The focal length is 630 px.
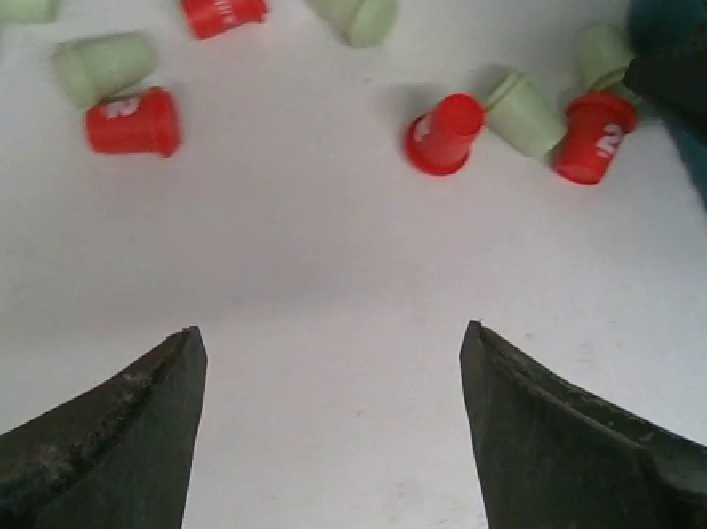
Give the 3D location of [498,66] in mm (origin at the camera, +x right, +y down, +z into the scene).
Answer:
(84, -117, 374)

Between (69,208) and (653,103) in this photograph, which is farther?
(69,208)

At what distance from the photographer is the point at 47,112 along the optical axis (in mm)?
321

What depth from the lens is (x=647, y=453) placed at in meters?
0.08

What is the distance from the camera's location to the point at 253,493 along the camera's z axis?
0.29m

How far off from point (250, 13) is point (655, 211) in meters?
0.25

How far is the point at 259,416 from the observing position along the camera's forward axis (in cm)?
29.8

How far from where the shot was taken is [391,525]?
295mm

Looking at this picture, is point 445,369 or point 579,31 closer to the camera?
point 445,369

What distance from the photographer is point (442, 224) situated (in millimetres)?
340

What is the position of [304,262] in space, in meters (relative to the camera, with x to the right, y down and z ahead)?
(-0.026, -0.001, 0.322)

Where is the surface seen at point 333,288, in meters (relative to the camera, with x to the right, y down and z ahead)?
(-0.011, 0.012, 0.321)

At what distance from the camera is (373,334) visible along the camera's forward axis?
0.32 metres

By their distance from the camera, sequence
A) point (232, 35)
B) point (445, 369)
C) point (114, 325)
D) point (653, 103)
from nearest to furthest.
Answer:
point (653, 103)
point (114, 325)
point (445, 369)
point (232, 35)

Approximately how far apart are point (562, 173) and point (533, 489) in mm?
279

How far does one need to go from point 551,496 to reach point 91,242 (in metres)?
0.27

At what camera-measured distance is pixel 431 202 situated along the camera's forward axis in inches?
13.49

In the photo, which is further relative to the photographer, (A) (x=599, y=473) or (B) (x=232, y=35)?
(B) (x=232, y=35)

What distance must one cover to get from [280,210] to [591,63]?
0.633 feet

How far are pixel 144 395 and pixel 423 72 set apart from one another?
0.992 feet

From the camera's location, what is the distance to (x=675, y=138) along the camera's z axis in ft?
1.23

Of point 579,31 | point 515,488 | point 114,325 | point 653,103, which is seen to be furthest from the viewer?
point 579,31

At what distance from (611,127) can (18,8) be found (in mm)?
322
